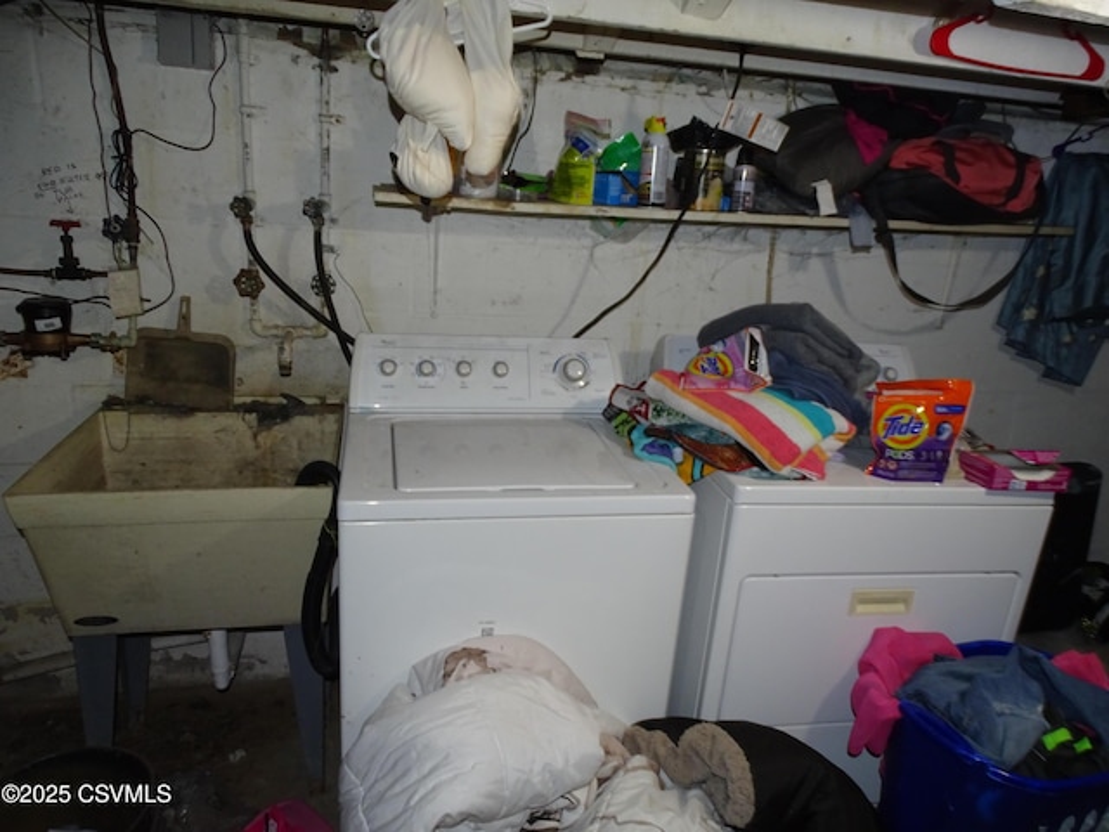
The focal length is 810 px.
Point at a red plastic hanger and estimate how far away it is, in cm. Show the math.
Position in the image: (1070, 32)
Opposite edges: (931, 37), (1104, 65)
Apparent size = sqrt((1104 - 931)**2 + (65 - 37)**2) = 175 px
Real size ~ 35.8 cm
Depth = focal length * real size / apparent size = 810 * 35.8 / 175 = 165.7 cm
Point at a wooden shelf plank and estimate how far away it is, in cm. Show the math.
Position in the image: (692, 217)
Opposite edges: (375, 201), (1071, 233)
Apparent size = sqrt((1071 - 375)**2 + (233 - 201)**2) = 697 px
Real size ~ 172.2 cm
Depth = focal length * real size / apparent size = 810 * 172.2 / 697 = 200.1 cm
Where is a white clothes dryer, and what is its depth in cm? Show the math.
Position in the image: (837, 581)
Opposite edges: (678, 654), (1049, 494)
Apparent size = sqrt((1049 - 678)**2 + (654 - 494)**2) = 404 px
Real size ~ 84.6 cm
Depth = focal length * real size / apparent size = 810 * 84.6 / 404 = 169.6 cm
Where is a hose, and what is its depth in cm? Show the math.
Position in the image: (321, 581)
Opposite edges: (323, 461), (324, 678)
Apparent size = sqrt((324 - 323)**2 + (678 - 461)**2) = 217 px
Real size ~ 48.6 cm
Depth = focal length * real size / apparent size = 810 * 48.6 / 217 = 181.4 cm
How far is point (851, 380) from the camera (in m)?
1.745
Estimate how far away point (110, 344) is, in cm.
208.4
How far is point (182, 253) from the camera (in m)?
2.117
